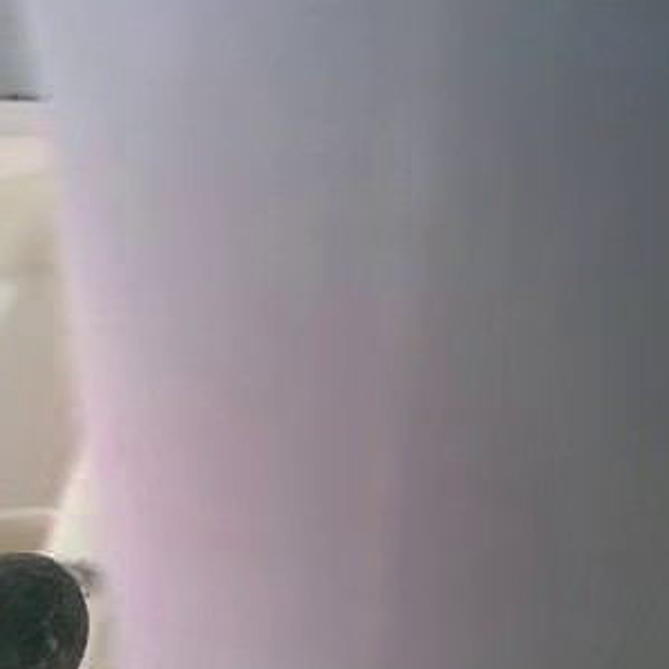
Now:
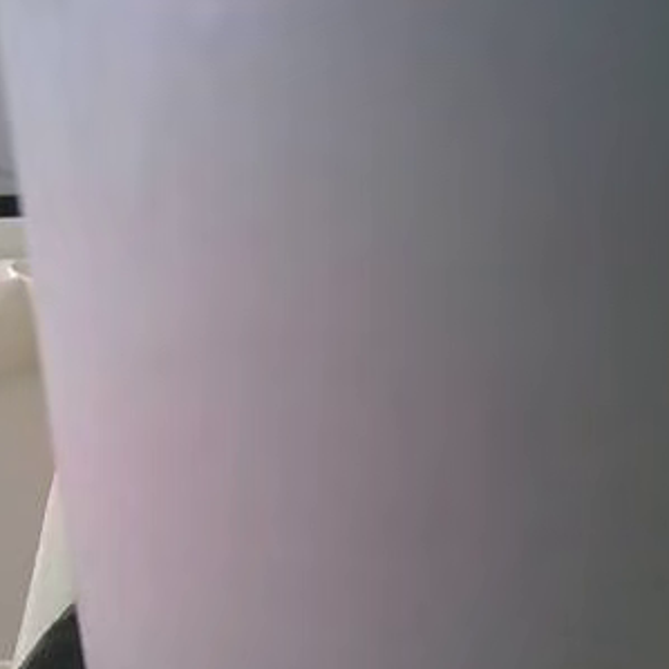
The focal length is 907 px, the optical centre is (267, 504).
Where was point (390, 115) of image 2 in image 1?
out of view
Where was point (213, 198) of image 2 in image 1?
out of view
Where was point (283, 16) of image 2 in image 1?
out of view
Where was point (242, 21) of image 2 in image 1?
out of view
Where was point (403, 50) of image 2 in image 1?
out of view
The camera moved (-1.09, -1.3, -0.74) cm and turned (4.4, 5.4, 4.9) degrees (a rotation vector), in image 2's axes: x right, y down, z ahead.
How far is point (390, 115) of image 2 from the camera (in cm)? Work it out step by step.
Same point in image 1: out of view, so can't triangulate
Estimated depth ~ 4.1 cm
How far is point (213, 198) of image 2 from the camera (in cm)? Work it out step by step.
Same point in image 1: out of view, so can't triangulate
Estimated depth ~ 4.4 cm
